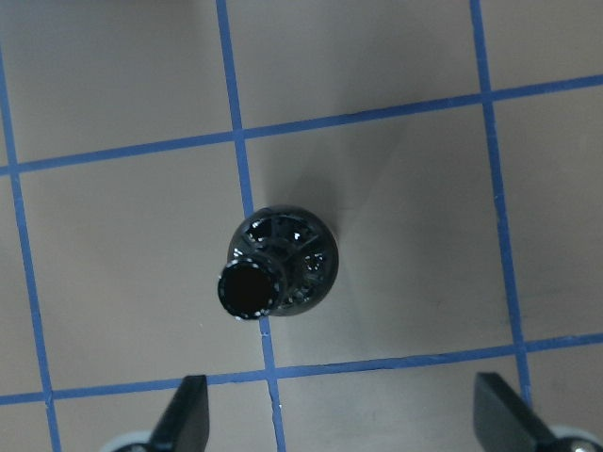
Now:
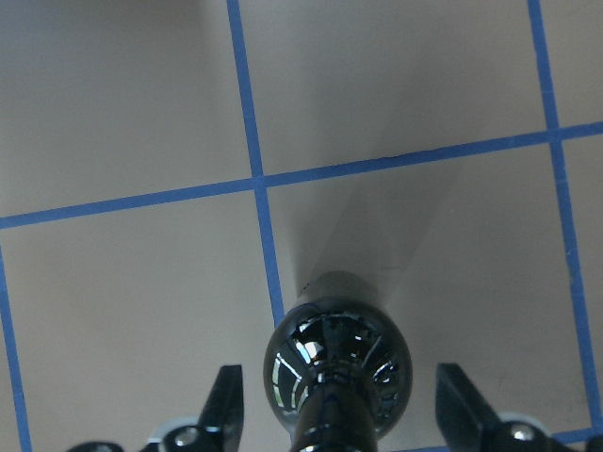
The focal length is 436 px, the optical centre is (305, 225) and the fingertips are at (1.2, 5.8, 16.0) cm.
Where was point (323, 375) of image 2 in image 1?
[265, 245]
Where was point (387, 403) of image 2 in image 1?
[314, 280]
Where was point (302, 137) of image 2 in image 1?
[276, 97]
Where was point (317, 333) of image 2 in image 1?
[267, 229]
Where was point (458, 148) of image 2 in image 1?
[405, 107]
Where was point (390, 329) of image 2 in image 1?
[327, 234]
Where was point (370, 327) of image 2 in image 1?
[310, 228]
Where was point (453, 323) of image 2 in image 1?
[399, 256]
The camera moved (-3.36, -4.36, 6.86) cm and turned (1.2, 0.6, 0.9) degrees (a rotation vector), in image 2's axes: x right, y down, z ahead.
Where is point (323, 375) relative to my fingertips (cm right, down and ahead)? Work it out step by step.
Same point in image 1: (265, 245)
Lens distortion: small
Without the rotation = (265, 245) rotated by (-1.2, -0.6, -0.9) degrees = (261, 255)
Shift in y = 255 - 375 = -120 px
Pixels from centre = 255 - 225 = 30 px
Depth = (focal length × move down - pixels from centre × move ahead) / shift = (436 × (-4.36) - 30 × 6.86) / (-120) = (-1900.96 - 205.8) / (-120) = -2106.76 / (-120) = 17.6 cm
Right of the camera = (x - centre x) × depth / focal length = (323 - 305) × 17.6 / 436 = 0.7 cm
Down from the camera = (y - centre y) × depth / focal length = (375 - 225) × 17.6 / 436 = 6.1 cm
Offset = (right, down, depth) - fingertips = (0.7, 6.1, 17.6) - (1.2, 5.8, 16.0) = (-0.5, 0.3, 1.6) cm
Between the fingers? no
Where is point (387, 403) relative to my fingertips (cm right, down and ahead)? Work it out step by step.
Same point in image 1: (314, 280)
Lens distortion: small
Without the rotation = (314, 280) rotated by (-1.2, -0.6, -0.9) degrees = (310, 289)
Shift in y = 289 - 403 = -114 px
Pixels from centre = 289 - 225 = 64 px
Depth = (focal length × move down - pixels from centre × move ahead) / shift = (436 × (-4.36) - 64 × 6.86) / (-114) = (-1900.96 - 439.04) / (-114) = -2340 / (-114) = 20.5 cm
Right of the camera = (x - centre x) × depth / focal length = (387 - 305) × 20.5 / 436 = 3.9 cm
Down from the camera = (y - centre y) × depth / focal length = (403 - 225) × 20.5 / 436 = 8.4 cm
Offset = (right, down, depth) - fingertips = (3.9, 8.4, 20.5) - (1.2, 5.8, 16.0) = (2.7, 2.6, 4.5) cm
Between the fingers? no
